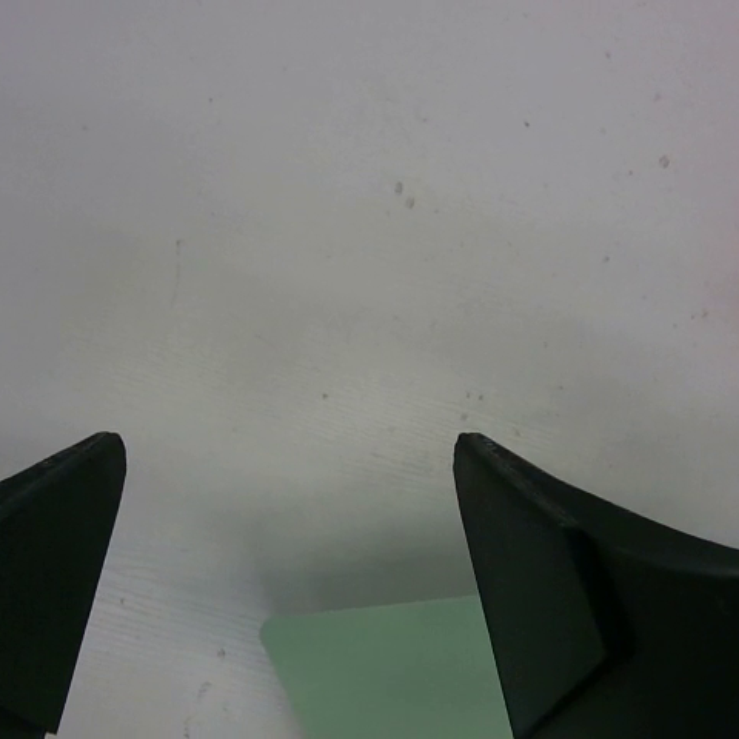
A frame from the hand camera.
**Question:** Find the depth of the green board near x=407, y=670.
**Answer:** 339 millimeters

**Question:** Identify whether the green board is left or right of the gripper in the image.
**Answer:** Right

